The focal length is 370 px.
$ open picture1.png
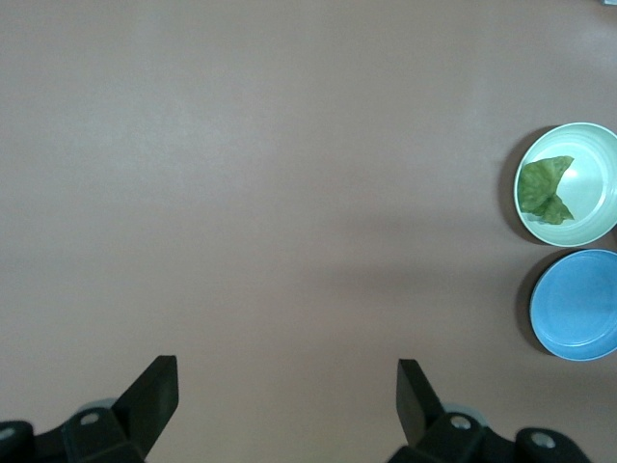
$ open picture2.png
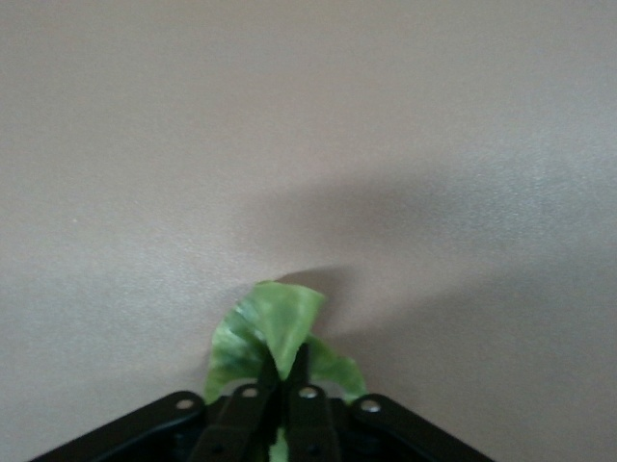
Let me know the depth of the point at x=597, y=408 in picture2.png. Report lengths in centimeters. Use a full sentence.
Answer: From where the picture was taken, the point at x=597, y=408 in picture2.png is about 16.2 cm away.
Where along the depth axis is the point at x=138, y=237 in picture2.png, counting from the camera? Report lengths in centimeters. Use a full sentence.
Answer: From the lens, the point at x=138, y=237 in picture2.png is about 16.6 cm away.
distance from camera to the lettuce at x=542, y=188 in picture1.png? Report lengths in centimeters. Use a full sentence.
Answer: The lettuce at x=542, y=188 in picture1.png is at a depth of 58.9 cm.
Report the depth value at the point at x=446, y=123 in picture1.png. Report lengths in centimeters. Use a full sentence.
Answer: The photo places the point at x=446, y=123 in picture1.png at a depth of 59.5 cm.
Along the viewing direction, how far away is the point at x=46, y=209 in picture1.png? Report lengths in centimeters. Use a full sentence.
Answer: The distance between the lens and the point at x=46, y=209 in picture1.png is 58.0 cm.
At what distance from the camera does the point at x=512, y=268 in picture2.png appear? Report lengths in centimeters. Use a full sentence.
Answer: The range from the camera to the point at x=512, y=268 in picture2.png is 16.5 cm.
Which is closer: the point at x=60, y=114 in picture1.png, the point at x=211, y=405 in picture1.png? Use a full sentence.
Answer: When the point at x=60, y=114 in picture1.png and the point at x=211, y=405 in picture1.png are compared by distance to the camera, the closer is the point at x=60, y=114 in picture1.png.
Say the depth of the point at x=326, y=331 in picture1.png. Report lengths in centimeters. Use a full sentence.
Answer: The point at x=326, y=331 in picture1.png lies at roughly 63.7 cm from the camera.
